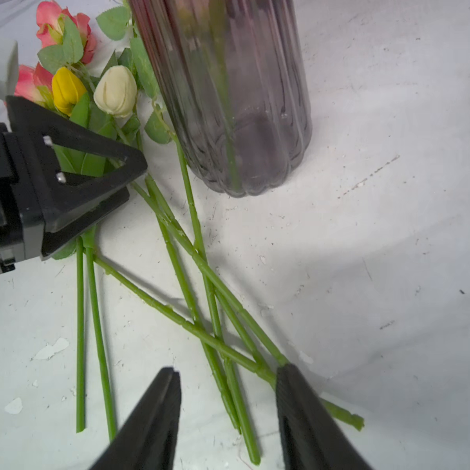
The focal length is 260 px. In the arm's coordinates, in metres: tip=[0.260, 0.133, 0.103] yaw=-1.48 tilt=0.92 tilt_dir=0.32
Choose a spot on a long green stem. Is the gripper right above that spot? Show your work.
Long green stem: at (90, 250)
Spot straight below the gripper: (262, 370)
Error right in the image ≈ -0.147 m
Error up in the image ≈ 0.086 m
Image right, in the arm's axes = (cos(yaw), sin(yaw)) = (cos(-1.48), sin(-1.48)) = (0.091, -0.996)
Image up, in the arm's axes = (-sin(yaw), cos(yaw)) = (0.996, 0.091)
Move = error right × image right + error up × image up = -0.147 × (0.091, -0.996) + 0.086 × (0.996, 0.091) = (0.072, 0.154) m
Target = tip + move = (0.260, 0.133) + (0.072, 0.154) = (0.332, 0.287) m
Length of the move = √(0.072² + 0.154²) = 0.170 m
Lined up (within 0.02 m)? 0.170 ≥ 0.02, so no
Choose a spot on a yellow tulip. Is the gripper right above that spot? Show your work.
Yellow tulip: at (69, 90)
Spot straight below the gripper: (262, 370)
Error right in the image ≈ -0.187 m
Error up in the image ≈ 0.245 m
Image right, in the arm's axes = (cos(yaw), sin(yaw)) = (cos(-1.48), sin(-1.48)) = (0.091, -0.996)
Image up, in the arm's axes = (-sin(yaw), cos(yaw)) = (0.996, 0.091)
Move = error right × image right + error up × image up = -0.187 × (0.091, -0.996) + 0.245 × (0.996, 0.091) = (0.227, 0.209) m
Target = tip + move = (0.260, 0.133) + (0.227, 0.209) = (0.487, 0.342) m
Length of the move = √(0.227² + 0.209²) = 0.309 m
Lined up (within 0.02 m)? 0.309 ≥ 0.02, so no
